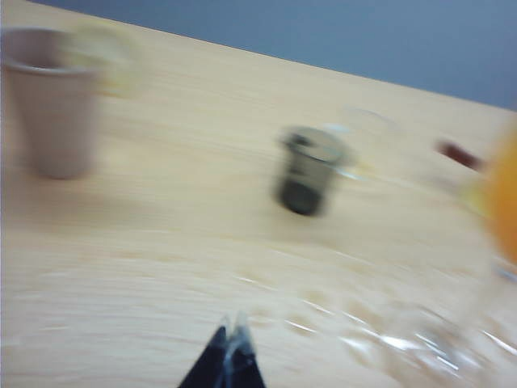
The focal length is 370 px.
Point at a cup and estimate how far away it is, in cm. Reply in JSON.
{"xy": [52, 93], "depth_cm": 23.8}
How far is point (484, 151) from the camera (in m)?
0.588
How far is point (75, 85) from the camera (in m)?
0.243
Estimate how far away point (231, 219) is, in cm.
30.6
